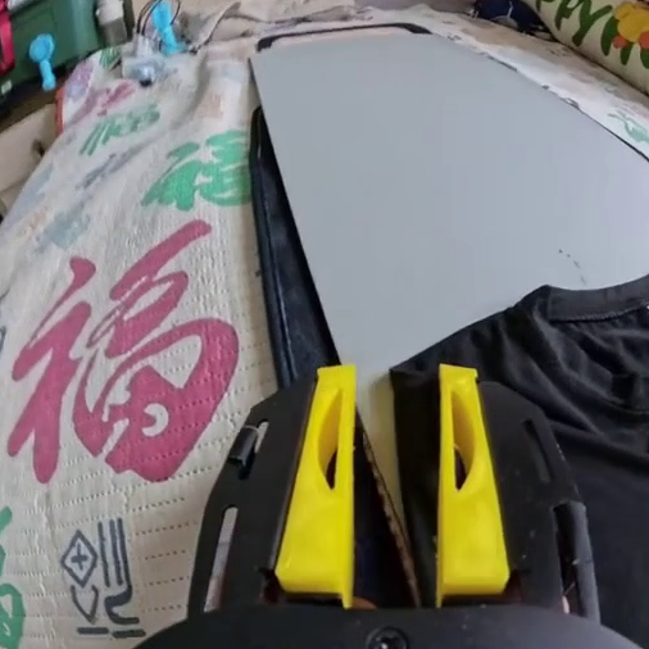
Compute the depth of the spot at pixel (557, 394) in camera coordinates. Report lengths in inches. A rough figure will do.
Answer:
7 inches
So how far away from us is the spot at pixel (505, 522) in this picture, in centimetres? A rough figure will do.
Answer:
6 centimetres
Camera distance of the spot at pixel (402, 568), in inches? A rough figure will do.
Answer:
6 inches
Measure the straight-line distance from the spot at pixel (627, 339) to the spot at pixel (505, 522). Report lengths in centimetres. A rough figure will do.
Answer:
22 centimetres
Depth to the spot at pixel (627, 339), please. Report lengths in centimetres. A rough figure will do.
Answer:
19 centimetres
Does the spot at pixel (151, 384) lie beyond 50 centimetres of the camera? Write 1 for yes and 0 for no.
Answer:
0
